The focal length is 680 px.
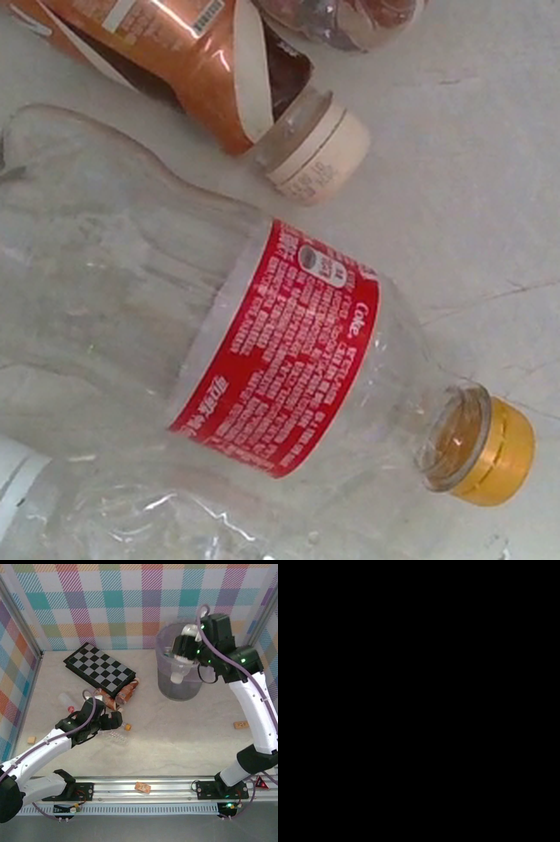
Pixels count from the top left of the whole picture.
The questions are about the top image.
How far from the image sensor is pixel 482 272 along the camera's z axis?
0.236m

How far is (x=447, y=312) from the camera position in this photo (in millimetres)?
230

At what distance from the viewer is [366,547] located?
0.172 metres

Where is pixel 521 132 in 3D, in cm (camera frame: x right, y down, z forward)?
(9.1, -5.6, 25.0)

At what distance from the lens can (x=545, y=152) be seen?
0.251m

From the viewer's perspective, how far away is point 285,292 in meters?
0.154

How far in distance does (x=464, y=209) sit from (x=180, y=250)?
4.89 inches

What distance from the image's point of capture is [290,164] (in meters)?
0.197

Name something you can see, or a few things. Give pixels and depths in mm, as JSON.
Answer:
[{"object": "orange cap", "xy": [503, 453], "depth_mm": 179}]

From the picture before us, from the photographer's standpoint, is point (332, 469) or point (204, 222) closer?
point (204, 222)

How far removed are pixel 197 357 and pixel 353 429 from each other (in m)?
0.042

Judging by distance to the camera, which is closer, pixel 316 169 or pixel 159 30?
pixel 159 30

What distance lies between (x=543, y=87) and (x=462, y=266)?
8.2 centimetres

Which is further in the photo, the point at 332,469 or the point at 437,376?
the point at 332,469

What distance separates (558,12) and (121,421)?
226 millimetres

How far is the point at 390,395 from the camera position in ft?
0.539

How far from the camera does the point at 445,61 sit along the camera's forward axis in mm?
246

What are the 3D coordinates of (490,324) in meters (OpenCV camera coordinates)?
(0.073, 0.015, 0.234)
